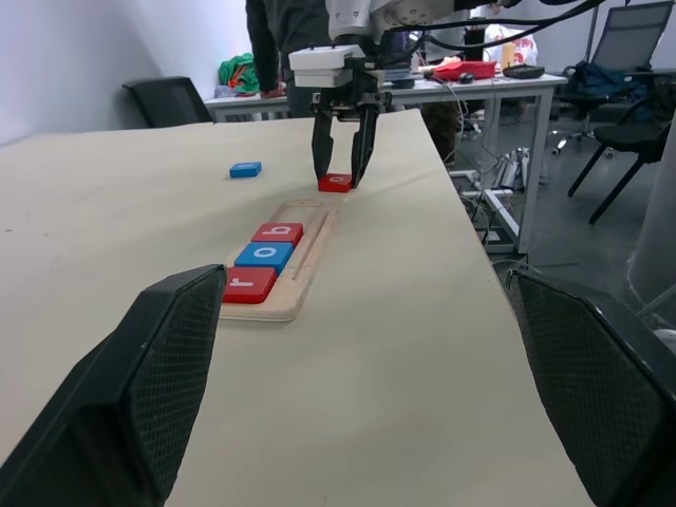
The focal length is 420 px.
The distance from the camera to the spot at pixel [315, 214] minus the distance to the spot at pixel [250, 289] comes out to one hundred three millimetres.
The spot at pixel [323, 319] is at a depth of two hundred seven millimetres.
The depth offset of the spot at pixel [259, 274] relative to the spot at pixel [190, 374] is one hundred fifty-one millimetres.
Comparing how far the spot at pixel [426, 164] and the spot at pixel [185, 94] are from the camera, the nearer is the spot at pixel [426, 164].
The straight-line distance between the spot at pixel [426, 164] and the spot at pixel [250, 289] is two hundred fifty-nine millimetres.
